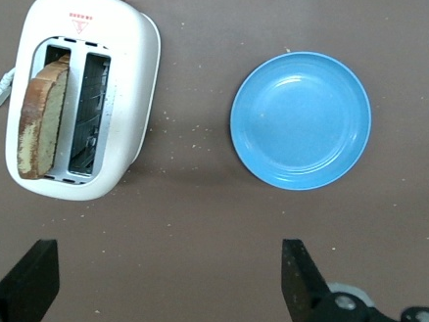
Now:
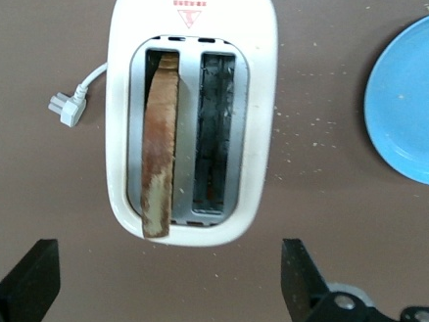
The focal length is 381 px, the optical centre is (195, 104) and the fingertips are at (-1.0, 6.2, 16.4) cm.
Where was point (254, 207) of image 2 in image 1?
[115, 173]
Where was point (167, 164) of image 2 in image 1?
[38, 119]
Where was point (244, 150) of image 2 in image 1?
[109, 127]
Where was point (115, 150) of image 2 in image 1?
[14, 117]
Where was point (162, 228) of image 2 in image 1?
[31, 168]
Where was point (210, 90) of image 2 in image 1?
[92, 81]
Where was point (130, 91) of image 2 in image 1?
[31, 74]
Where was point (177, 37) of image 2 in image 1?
[70, 39]
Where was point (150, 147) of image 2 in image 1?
[27, 106]
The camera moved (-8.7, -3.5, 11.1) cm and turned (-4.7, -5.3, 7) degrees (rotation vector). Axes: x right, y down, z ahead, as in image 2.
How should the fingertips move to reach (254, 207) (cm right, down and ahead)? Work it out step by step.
In image 1: (115, 173)
Lens distortion: small
With the camera's turn undone = (115, 173) rotated by (4.7, 5.3, -7) degrees = (159, 147)
Shift in x = 159 - 254 = -95 px
Pixels from centre = 159 - 195 = -36 px
Depth = (focal length × move right - pixels from centre × move ahead) / shift = (381 × (-8.7) - (-36) × 11.1) / (-95) = (-3314.7 - (-399.6)) / (-95) = -2915.1 / (-95) = 30.7 cm
Right of the camera = (x - centre x) × depth / focal length = (254 - 195) × 30.7 / 381 = 4.8 cm
Down from the camera = (y - centre y) × depth / focal length = (207 - 104) × 30.7 / 381 = 8.3 cm
From the fingertips = (right, down, depth) - fingertips = (4.8, 8.3, 30.7) - (-1.0, 6.2, 16.4) = (5.8, 2.1, 14.3) cm
Would closing now pinch that exact spot? no
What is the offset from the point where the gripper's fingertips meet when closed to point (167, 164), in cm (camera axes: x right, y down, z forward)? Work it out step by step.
In image 1: (38, 119)
Lens distortion: small
With the camera's turn undone = (38, 119) rotated by (4.7, 5.3, -7) degrees = (79, 104)
Shift in x = 79 - 167 = -88 px
Pixels from centre = 79 - 195 = -116 px
Depth = (focal length × move right - pixels from centre × move ahead) / shift = (381 × (-8.7) - (-116) × 11.1) / (-88) = (-3314.7 - (-1287.6)) / (-88) = -2027.1 / (-88) = 23.0 cm
Right of the camera = (x - centre x) × depth / focal length = (167 - 195) × 23.0 / 381 = -1.7 cm
Down from the camera = (y - centre y) × depth / focal length = (164 - 104) × 23.0 / 381 = 3.6 cm
From the fingertips = (right, down, depth) - fingertips = (-1.7, 3.6, 23.0) - (-1.0, 6.2, 16.4) = (-0.7, -2.6, 6.6) cm
Would closing now pinch that exact spot? no
